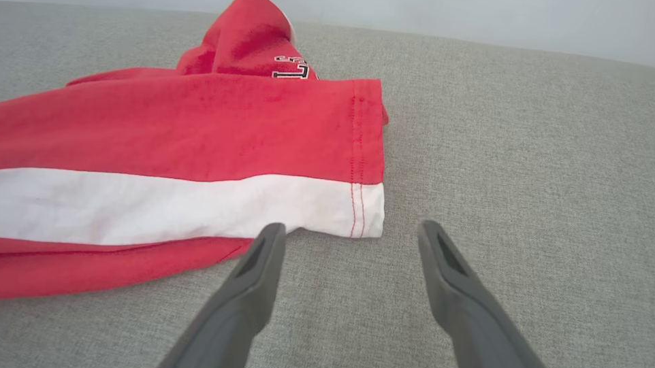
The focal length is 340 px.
Range to point [139, 165]?
(a) 19 cm
(b) 5 cm
(c) 10 cm
=> a
Range to point [102, 160]?
(a) 41 cm
(b) 19 cm
(c) 28 cm
=> b
Range to point [224, 103]?
(a) 33 cm
(b) 13 cm
(c) 21 cm
(d) 9 cm
=> c
Range to point [614, 120]?
(a) 24 cm
(b) 15 cm
=> a
Range to point [216, 27]?
(a) 51 cm
(b) 34 cm
(c) 15 cm
(d) 23 cm
=> d
Range to point [633, 356]?
(a) 2 cm
(b) 7 cm
(c) 14 cm
(d) 3 cm
=> c
Could you estimate how far point [281, 147] is from the camera?
(a) 74 cm
(b) 38 cm
(c) 19 cm
=> c
